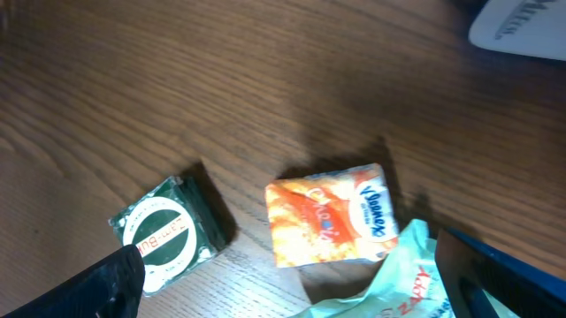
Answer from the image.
**Against the pale green wipes packet seen at (405, 292), is the teal packet seen at (168, 224) down or up in the picture?**
up

**With the gripper camera view in mind, would the orange packet seen at (332, 223) be wider than 10 cm? Write 1 for yes and 0 for no.**
0

**To get to the teal packet seen at (168, 224), must the pale green wipes packet seen at (405, 292) move right or left in the picture?**
left

**Is the teal packet seen at (168, 224) sitting left or right of the orange packet seen at (332, 223) in the photo?**
left

